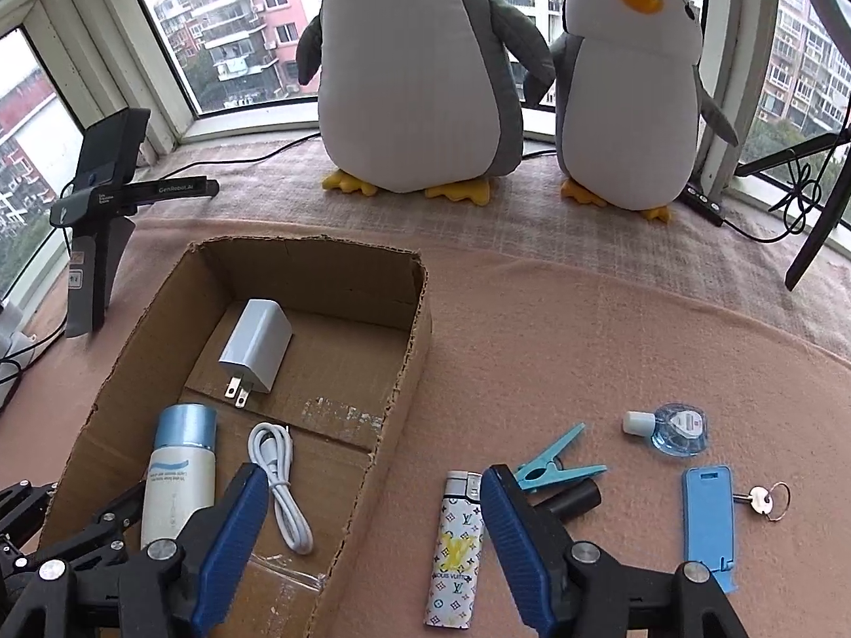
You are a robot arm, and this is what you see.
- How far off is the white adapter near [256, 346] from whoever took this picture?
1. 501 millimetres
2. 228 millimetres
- 2. 228 millimetres
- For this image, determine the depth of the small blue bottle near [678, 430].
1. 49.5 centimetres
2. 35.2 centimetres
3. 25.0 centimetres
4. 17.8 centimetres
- 4. 17.8 centimetres
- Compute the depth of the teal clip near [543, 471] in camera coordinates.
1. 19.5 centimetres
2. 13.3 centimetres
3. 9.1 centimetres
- 1. 19.5 centimetres
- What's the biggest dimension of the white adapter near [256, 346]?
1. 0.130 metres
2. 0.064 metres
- 2. 0.064 metres
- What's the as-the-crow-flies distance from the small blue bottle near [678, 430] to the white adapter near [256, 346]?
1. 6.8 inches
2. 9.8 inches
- 2. 9.8 inches
